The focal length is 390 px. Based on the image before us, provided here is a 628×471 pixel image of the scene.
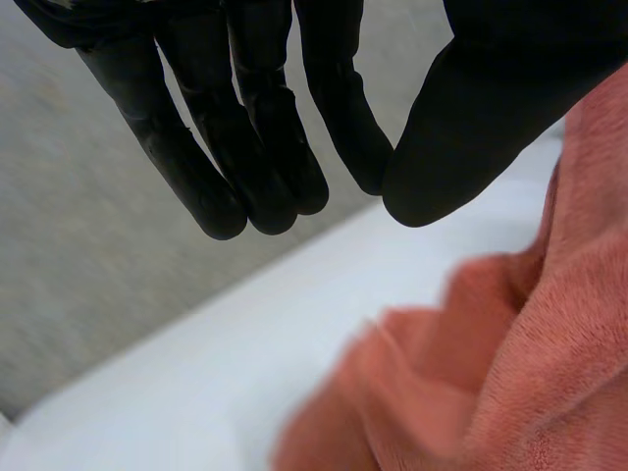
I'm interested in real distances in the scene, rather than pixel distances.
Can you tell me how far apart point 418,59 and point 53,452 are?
877 millimetres

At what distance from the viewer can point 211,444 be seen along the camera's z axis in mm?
364

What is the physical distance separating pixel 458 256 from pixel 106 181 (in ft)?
1.752

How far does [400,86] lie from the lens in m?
0.771

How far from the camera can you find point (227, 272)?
70.6 centimetres

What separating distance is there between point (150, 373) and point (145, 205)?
266 mm

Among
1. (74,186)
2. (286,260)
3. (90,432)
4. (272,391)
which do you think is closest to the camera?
(272,391)

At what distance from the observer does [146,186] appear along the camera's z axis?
629mm

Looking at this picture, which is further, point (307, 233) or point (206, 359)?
point (307, 233)

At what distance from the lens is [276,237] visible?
0.729 meters

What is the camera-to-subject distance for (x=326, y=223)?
762 mm

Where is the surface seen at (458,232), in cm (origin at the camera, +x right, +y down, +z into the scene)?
(19.4, -0.9, 51.8)

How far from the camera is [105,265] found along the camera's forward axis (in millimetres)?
629

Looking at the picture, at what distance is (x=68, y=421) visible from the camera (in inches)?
20.81

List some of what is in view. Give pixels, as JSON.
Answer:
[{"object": "towel", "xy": [510, 372]}]

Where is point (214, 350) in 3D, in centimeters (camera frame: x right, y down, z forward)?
(-13.7, 15.3, 52.5)

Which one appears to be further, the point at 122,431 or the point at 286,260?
the point at 286,260

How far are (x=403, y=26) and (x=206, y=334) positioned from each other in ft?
2.219
